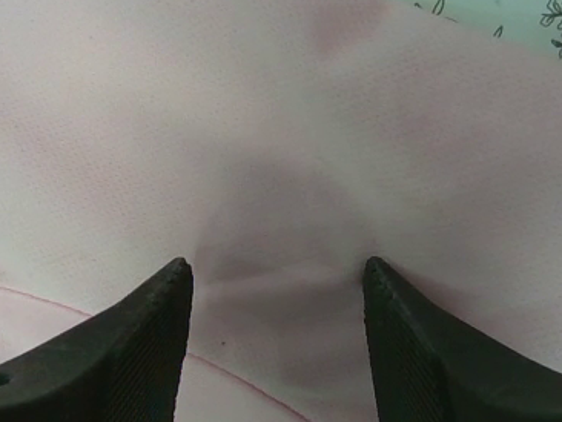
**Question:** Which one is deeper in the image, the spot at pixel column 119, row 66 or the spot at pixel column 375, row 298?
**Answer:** The spot at pixel column 119, row 66

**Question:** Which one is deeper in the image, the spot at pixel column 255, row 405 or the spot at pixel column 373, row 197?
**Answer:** The spot at pixel column 255, row 405

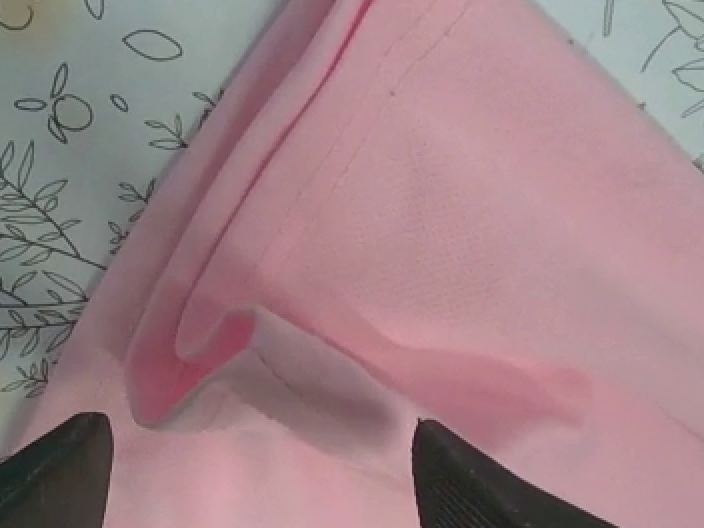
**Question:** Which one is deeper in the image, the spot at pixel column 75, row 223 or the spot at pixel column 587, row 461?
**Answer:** The spot at pixel column 587, row 461

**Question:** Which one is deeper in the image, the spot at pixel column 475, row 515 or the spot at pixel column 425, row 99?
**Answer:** The spot at pixel column 425, row 99

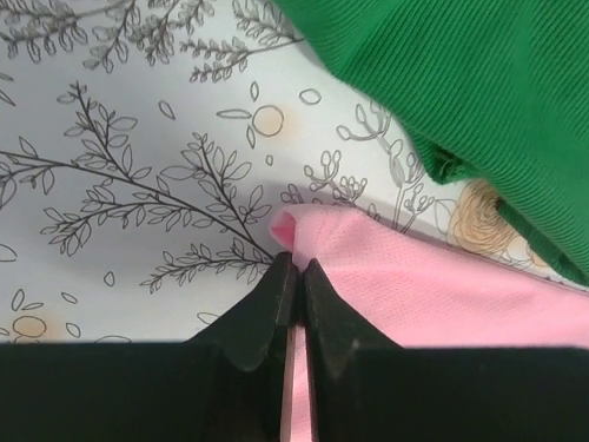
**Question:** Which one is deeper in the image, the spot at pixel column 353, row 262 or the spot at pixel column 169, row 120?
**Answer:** The spot at pixel column 353, row 262

